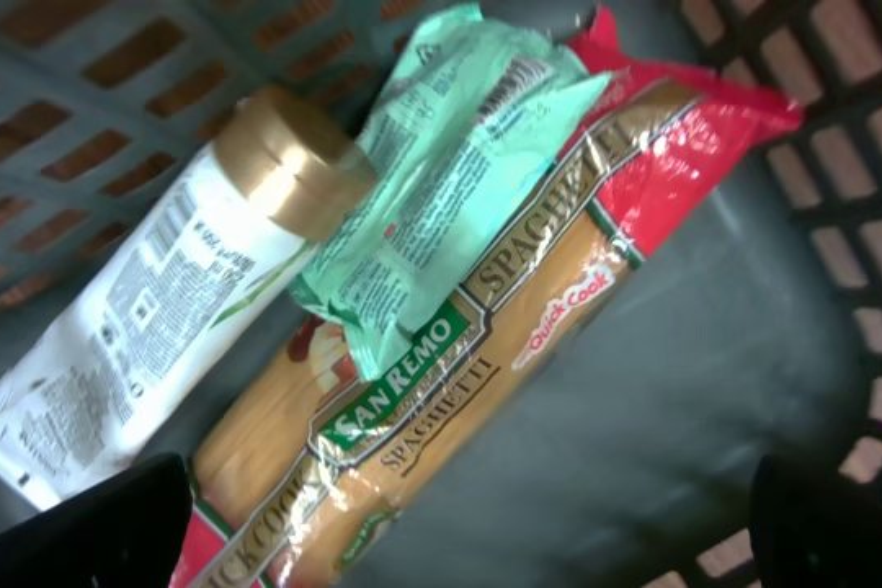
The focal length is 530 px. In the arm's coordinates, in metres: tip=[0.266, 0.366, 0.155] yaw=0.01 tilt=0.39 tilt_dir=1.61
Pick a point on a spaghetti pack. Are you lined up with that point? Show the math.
Spaghetti pack: at (428, 376)
Spot straight below the gripper: (461, 376)
Error right in the image ≈ -0.012 m
Error up in the image ≈ 0.000 m
Image right, in the arm's axes = (cos(yaw), sin(yaw)) = (cos(0.01), sin(0.01)) = (1.000, 0.010)
Image up, in the arm's axes = (-sin(yaw), cos(yaw)) = (-0.010, 1.000)
Move = error right × image right + error up × image up = -0.012 × (1.000, 0.010) + 0.000 × (-0.010, 1.000) = (-0.012, 0.000) m
New position = tip + move = (0.266, 0.366) + (-0.012, 0.000) = (0.254, 0.366) m
Distance to move = √((-0.012)² + 0.000²) = 0.012 m
Lined up (within 0.02 m)? 0.012 < 0.02, so yes
